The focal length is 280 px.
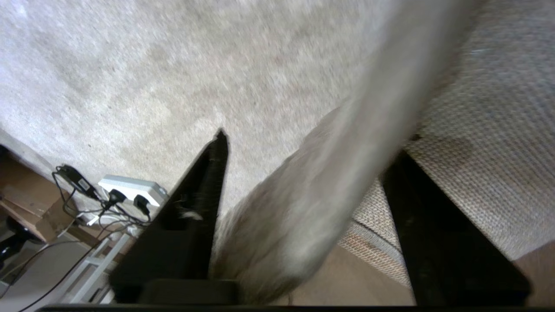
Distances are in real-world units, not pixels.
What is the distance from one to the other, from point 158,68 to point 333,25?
0.729 feet

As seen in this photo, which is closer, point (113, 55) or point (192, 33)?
point (192, 33)

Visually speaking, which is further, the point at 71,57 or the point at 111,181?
the point at 111,181

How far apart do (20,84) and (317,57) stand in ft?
1.88

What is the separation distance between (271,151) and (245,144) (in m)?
0.04

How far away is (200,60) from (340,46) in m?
0.15

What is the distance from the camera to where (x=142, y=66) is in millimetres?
351

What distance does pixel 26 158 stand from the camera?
33.95 inches

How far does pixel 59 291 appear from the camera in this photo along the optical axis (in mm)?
1011

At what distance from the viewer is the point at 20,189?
0.90 metres

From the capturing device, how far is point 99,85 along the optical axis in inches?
16.43

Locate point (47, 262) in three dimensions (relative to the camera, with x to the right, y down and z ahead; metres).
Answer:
(-1.001, 0.439, 1.238)

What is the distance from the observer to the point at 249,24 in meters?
0.25

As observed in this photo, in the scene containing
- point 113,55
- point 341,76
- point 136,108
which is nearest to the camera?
point 341,76

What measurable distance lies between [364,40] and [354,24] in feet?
0.05

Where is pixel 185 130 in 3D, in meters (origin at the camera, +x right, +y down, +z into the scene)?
(-0.133, -0.048, 0.417)

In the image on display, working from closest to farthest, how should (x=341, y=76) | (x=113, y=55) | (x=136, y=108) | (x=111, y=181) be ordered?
(x=341, y=76)
(x=113, y=55)
(x=136, y=108)
(x=111, y=181)

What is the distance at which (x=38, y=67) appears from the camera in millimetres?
446

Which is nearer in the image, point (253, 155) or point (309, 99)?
point (309, 99)

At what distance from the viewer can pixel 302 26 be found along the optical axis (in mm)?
233

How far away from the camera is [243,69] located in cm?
29.1

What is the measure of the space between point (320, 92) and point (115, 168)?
0.56 meters

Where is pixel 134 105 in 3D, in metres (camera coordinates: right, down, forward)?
(-0.212, -0.086, 0.423)
